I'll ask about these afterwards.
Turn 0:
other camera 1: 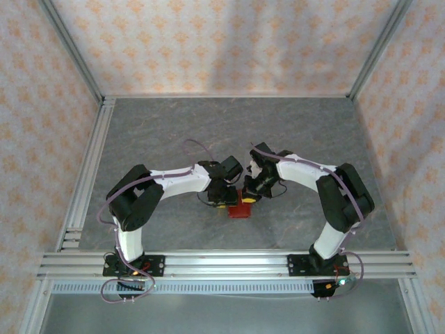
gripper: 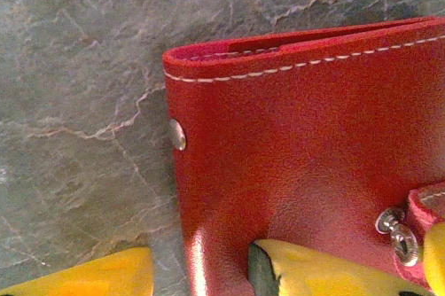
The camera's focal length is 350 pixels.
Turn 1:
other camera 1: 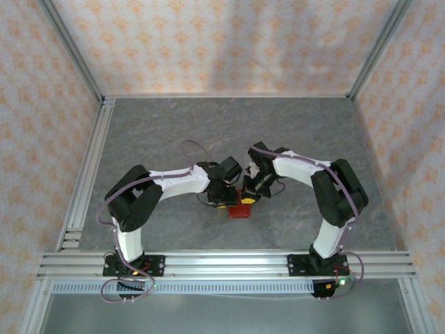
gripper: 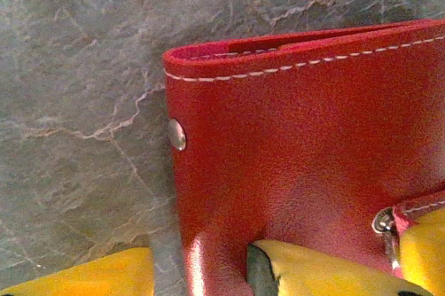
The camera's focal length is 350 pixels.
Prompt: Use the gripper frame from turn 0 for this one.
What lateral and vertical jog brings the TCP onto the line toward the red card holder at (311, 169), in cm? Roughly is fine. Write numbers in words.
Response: right two centimetres, then up three centimetres

